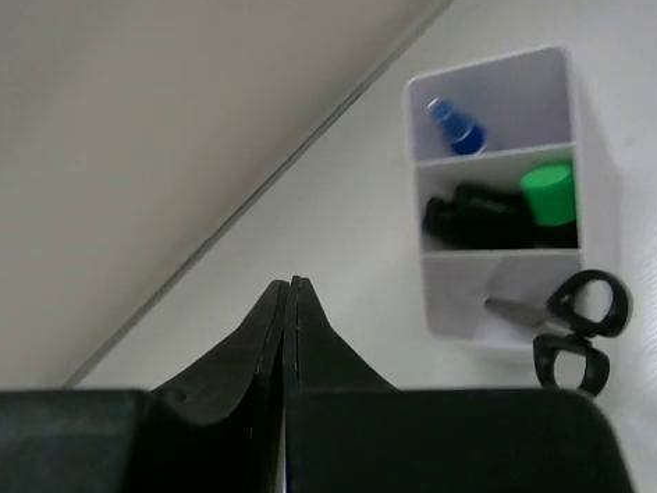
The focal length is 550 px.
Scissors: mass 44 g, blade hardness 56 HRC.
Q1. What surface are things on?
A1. The things are on a plain, smooth, whitish surface.

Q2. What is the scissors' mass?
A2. The scissors have a mass of 44 g.

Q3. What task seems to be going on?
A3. The gripper seems to be sorting or picking small items from a divided white tray.

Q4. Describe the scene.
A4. A dark gripper points toward a white tray with three compartments on a pale surface. The tray holds a small blue item, a black item with a green cap or lid beside it, and scissors with black handles that stick out over the edge. A plain beige-grey area fills the upper left beyond a dark diagonal line.

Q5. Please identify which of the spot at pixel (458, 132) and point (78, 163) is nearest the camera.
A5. The spot at pixel (458, 132).

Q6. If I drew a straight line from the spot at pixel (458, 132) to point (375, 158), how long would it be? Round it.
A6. 19 cm.

